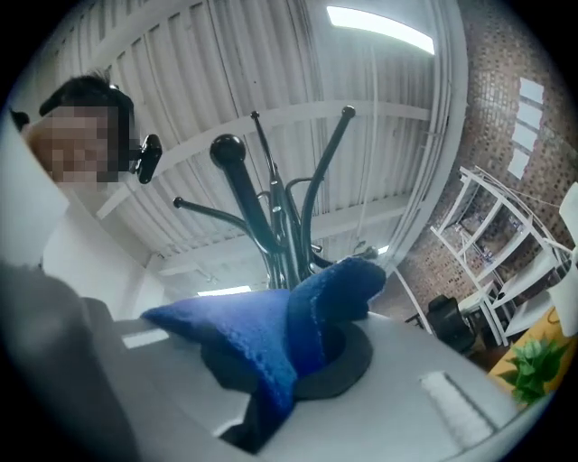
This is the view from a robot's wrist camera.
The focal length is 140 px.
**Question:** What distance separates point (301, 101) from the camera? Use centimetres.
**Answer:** 116

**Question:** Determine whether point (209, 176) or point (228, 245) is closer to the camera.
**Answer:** point (209, 176)

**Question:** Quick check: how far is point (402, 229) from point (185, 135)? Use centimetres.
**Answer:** 404

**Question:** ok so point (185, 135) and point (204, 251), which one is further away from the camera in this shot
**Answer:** point (204, 251)

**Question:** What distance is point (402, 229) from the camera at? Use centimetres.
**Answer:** 252

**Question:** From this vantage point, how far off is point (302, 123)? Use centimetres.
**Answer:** 133

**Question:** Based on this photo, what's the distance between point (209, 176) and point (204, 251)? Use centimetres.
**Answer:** 140

